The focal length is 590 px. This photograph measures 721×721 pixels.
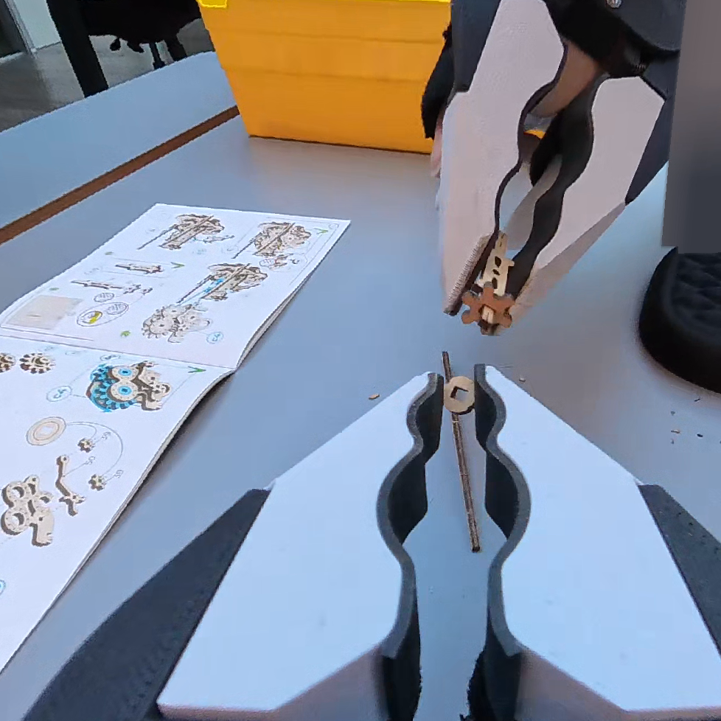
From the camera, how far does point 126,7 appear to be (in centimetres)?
270.6

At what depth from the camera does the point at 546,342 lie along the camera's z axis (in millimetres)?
282

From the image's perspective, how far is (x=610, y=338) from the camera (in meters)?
0.279

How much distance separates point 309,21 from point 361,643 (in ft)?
1.543

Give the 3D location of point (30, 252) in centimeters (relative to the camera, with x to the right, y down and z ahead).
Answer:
(-19.4, -6.0, 41.7)

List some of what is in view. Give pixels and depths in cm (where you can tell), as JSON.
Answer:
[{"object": "thin stick", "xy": [463, 467], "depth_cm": 22.3}, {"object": "small washer", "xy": [458, 394]}]

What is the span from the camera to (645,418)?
233mm

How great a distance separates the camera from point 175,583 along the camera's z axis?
0.082 metres

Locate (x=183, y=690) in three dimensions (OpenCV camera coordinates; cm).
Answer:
(-1.9, 3.7, 6.7)

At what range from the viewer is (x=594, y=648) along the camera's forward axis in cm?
6.3

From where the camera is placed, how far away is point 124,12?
2.706 meters

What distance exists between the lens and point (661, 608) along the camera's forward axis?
0.066m

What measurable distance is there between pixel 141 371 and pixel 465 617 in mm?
190
